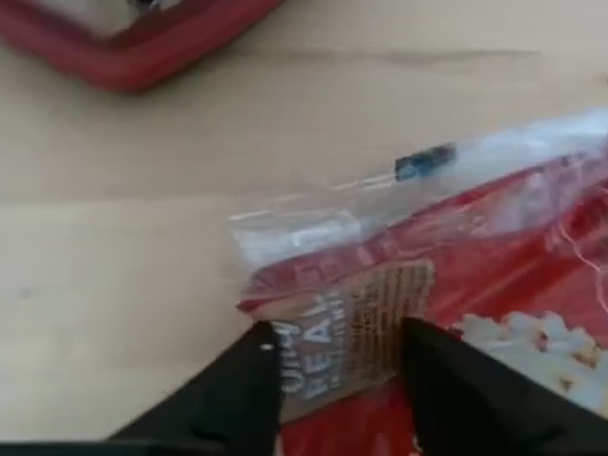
How far is point (172, 104) from me, looking through this camera? Tell me briefly.
Looks like 15 cm.
Give the depth of point (363, 366) relative to the camera. Tell me briefly.
About 11 cm from the camera.
8 cm — is point (69, 91) closer than that to the camera? Answer yes or no.
No
Relative to the camera, is point (152, 413) nearer than point (558, 311)? Answer yes or no.
Yes
